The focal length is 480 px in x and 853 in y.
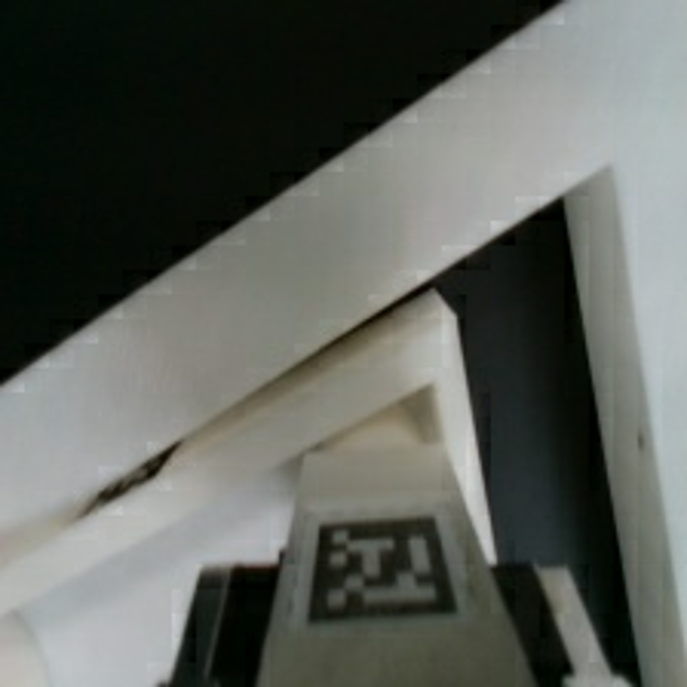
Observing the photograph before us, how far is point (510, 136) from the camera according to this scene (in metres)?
0.099

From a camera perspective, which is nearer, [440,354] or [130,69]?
[440,354]

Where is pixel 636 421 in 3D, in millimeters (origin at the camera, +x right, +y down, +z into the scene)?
(65, 11, 109)

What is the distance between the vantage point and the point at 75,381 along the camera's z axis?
108 mm

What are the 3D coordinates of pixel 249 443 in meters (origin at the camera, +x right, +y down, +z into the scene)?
(-0.022, 0.013, 0.106)

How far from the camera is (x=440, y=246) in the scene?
0.102 metres

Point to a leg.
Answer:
(384, 461)

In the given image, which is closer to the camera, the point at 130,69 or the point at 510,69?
the point at 510,69

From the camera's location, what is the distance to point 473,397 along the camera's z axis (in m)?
0.129

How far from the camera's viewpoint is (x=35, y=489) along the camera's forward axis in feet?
0.366

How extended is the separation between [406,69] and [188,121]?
0.184ft

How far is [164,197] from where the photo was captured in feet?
0.419

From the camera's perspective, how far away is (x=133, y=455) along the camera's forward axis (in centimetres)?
11.0

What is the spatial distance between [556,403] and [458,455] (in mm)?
43

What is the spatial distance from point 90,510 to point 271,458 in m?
0.044

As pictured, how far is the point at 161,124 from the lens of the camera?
126 millimetres

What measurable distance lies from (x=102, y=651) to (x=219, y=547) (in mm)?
43
